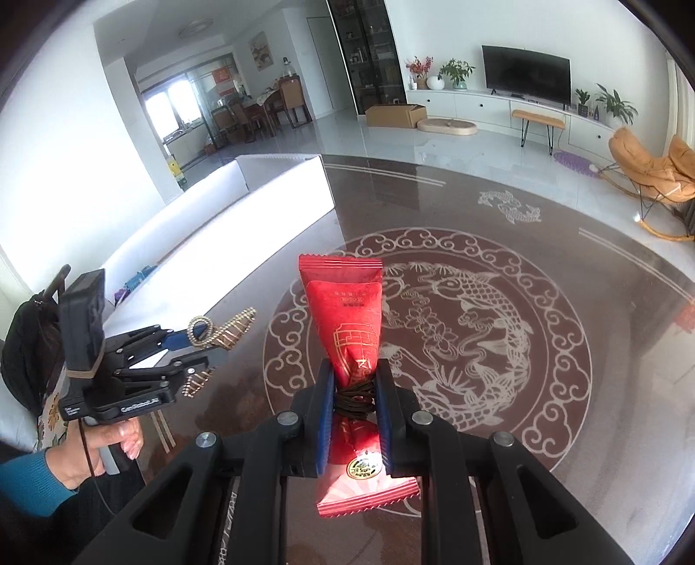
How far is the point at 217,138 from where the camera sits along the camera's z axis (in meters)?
3.95

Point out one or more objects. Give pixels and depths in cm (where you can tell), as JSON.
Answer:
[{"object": "red snack packet", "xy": [343, 313], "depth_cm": 11.8}, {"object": "dark table", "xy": [543, 261], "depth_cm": 28.0}, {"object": "orange chair", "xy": [652, 170]}, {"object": "clip", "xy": [222, 333], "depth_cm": 23.3}]

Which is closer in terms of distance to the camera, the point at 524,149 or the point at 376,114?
the point at 524,149

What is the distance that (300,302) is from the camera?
327 millimetres

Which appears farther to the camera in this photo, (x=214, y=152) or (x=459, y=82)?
(x=214, y=152)

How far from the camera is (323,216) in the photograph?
17.23 inches

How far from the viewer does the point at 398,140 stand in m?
2.13

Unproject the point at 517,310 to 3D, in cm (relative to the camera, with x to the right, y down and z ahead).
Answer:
(17.9, 1.4, 24.8)

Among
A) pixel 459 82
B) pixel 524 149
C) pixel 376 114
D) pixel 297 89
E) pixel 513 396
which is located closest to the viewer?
pixel 513 396

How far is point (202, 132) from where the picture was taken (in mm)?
3846

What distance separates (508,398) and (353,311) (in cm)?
17.8

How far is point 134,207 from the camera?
1407 mm

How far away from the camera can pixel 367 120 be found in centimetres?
258.4

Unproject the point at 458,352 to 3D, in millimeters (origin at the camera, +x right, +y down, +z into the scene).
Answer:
(102, 52, 237)

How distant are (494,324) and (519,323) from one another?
2.9 cm

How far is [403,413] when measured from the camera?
0.267 feet

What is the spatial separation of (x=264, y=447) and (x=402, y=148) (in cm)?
234.2

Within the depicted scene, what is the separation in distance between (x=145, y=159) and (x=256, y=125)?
208.4cm
